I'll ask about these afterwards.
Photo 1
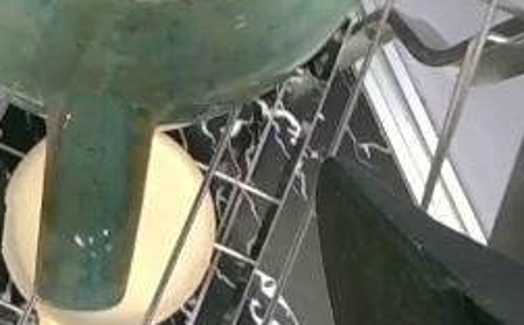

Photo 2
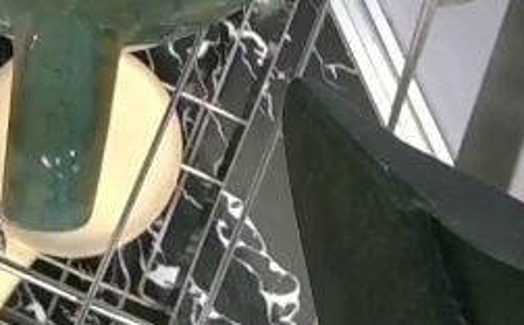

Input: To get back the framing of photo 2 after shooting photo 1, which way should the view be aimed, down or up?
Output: down
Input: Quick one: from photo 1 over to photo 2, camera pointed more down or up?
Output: down
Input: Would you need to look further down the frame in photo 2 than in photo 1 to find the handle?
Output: no
